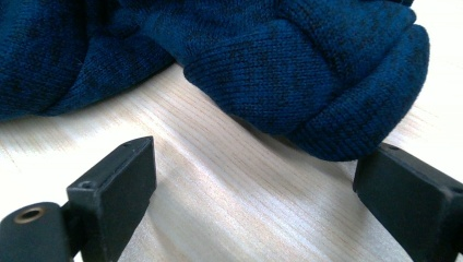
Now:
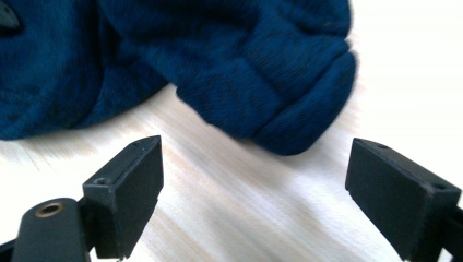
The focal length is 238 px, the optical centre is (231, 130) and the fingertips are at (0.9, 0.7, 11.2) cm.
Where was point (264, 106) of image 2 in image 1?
[315, 89]
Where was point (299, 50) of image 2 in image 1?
[359, 14]
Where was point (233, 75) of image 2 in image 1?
[268, 44]
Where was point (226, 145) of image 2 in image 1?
[246, 143]
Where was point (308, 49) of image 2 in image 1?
[370, 15]
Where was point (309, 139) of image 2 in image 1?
[374, 139]
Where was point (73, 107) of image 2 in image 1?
[42, 85]
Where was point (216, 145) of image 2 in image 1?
[233, 143]
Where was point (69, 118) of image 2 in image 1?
[37, 99]
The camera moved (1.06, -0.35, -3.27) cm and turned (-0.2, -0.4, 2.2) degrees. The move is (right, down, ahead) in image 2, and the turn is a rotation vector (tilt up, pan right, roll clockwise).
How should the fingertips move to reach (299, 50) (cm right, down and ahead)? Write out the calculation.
Same point in image 1: (359, 14)
Lens distortion: small
Without the rotation = (359, 14) rotated by (0.2, 0.4, -2.2) degrees = (357, 8)
Parallax in x = 357 - 299 = 58 px
Pixels from centre = 357 - 231 = 126 px
Depth = (focal length × move right - pixels from centre × move ahead) / parallax = (238 × 1.06 - 126 × (-3.27)) / 58 = (252.28 - (-412.02)) / 58 = 664.3 / 58 = 11.5 cm
Right of the camera = (x - centre x) × depth / focal length = (299 - 231) × 11.5 / 238 = 3.3 cm
Down from the camera = (y - centre y) × depth / focal length = (50 - 130) × 11.5 / 238 = -3.9 cm
Offset = (right, down, depth) - fingertips = (3.3, -3.9, 11.5) - (0.9, 0.7, 11.2) = (2.4, -4.6, 0.3) cm
Is that point where the fingertips would close? no
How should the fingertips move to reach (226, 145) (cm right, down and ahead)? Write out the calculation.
Same point in image 1: (246, 143)
Lens distortion: small
Without the rotation = (246, 143) rotated by (0.2, 0.4, -2.2) degrees = (248, 142)
Parallax in x = 248 - 226 = 22 px
Pixels from centre = 248 - 231 = 17 px
Depth = (focal length × move right - pixels from centre × move ahead) / parallax = (238 × 1.06 - 17 × (-3.27)) / 22 = (252.28 - (-55.59)) / 22 = 307.87 / 22 = 14.0 cm
Right of the camera = (x - centre x) × depth / focal length = (226 - 231) × 14.0 / 238 = -0.3 cm
Down from the camera = (y - centre y) × depth / focal length = (145 - 130) × 14.0 / 238 = 0.9 cm
Offset = (right, down, depth) - fingertips = (-0.3, 0.9, 14.0) - (0.9, 0.7, 11.2) = (-1.2, 0.2, 2.8) cm
Is that point where the fingertips would close? no
